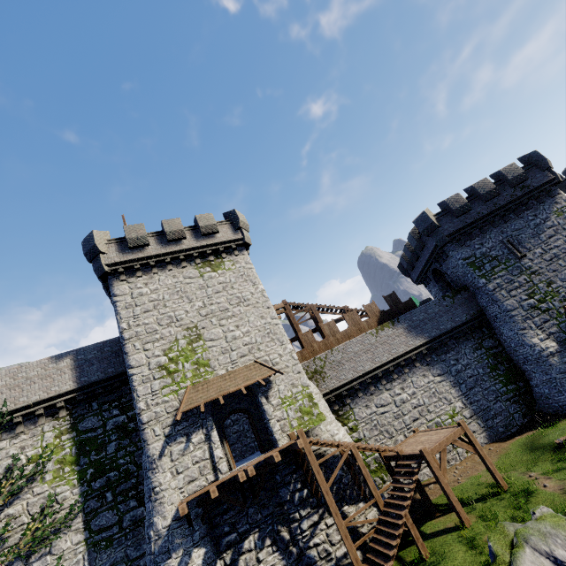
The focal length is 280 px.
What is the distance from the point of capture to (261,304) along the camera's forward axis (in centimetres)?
2038

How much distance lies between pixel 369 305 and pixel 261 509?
51.8 feet

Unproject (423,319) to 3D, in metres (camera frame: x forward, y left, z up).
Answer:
(22.48, -11.14, -2.92)

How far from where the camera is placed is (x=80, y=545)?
14148mm

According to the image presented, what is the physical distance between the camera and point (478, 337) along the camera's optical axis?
22359 mm

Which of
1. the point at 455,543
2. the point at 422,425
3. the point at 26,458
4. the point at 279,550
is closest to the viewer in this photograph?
the point at 455,543

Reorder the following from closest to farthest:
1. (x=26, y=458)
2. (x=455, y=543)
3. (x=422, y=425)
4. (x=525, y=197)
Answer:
(x=455, y=543)
(x=26, y=458)
(x=422, y=425)
(x=525, y=197)

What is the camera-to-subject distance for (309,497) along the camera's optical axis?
1477cm

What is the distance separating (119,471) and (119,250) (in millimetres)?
13501

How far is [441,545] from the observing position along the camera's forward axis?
12055 mm

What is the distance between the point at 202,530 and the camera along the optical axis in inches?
527

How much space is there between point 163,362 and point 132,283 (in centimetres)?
594

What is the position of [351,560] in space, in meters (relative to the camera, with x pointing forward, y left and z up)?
(12.51, -3.03, -12.25)

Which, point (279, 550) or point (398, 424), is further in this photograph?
point (398, 424)

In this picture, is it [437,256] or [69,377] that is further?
[437,256]

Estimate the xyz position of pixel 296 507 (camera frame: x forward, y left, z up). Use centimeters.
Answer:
(1448, -70, -1147)

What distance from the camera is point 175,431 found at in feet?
49.5

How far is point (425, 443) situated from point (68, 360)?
2168 centimetres

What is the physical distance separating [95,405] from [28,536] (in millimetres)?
6045

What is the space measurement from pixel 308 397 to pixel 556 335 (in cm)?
1786

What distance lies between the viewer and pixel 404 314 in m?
22.7

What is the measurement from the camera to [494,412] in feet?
65.5
